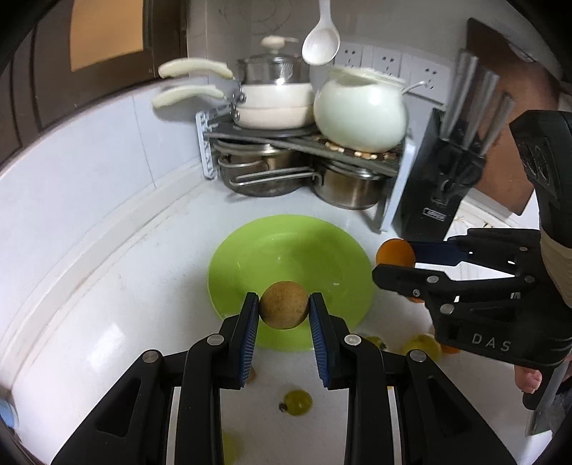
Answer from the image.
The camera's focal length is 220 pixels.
Find the distance between the surface at (440, 280) and the surface at (447, 131).
A. 0.340 m B. 0.240 m C. 0.483 m
B.
Find the distance between the surface at (313, 183) and the surface at (316, 277).
A. 0.051 m B. 0.459 m C. 0.221 m D. 0.106 m
C.
Tell me how far into the scene the surface at (313, 183) sits, measured from the camera.
A. 0.728 m B. 0.439 m C. 0.265 m
B.
Which is closer: the surface at (280, 401), the surface at (316, 277)?
A. the surface at (316, 277) B. the surface at (280, 401)
B.
Estimate how far the surface at (314, 372) lies from the surface at (280, 401) in the physical scene.
A. 0.107 m B. 0.050 m
B.
please estimate depth for the surface at (122, 279)
A. 0.284 m B. 0.492 m
A.
